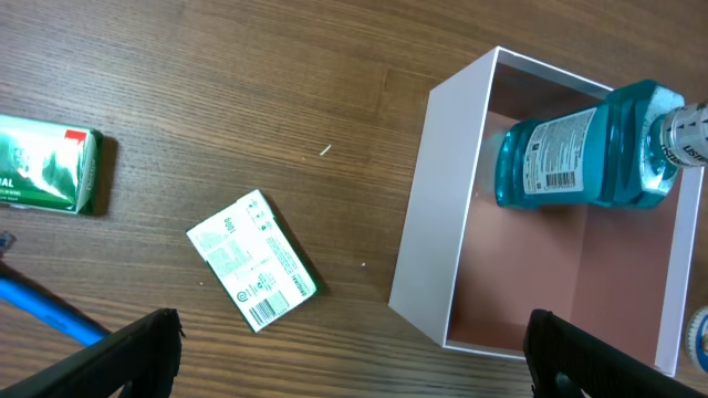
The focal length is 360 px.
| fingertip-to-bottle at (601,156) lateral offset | 15.5 centimetres to the right |
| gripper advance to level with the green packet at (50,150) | 14.0 centimetres |
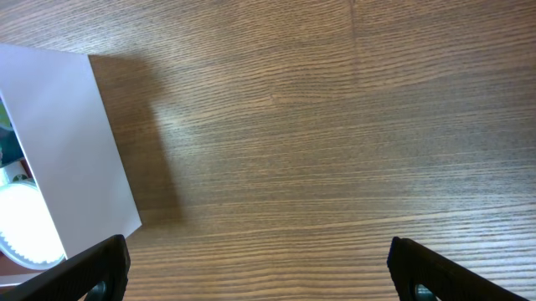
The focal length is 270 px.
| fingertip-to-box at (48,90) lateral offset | 17.8 centimetres to the left |
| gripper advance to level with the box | 14.8 centimetres |
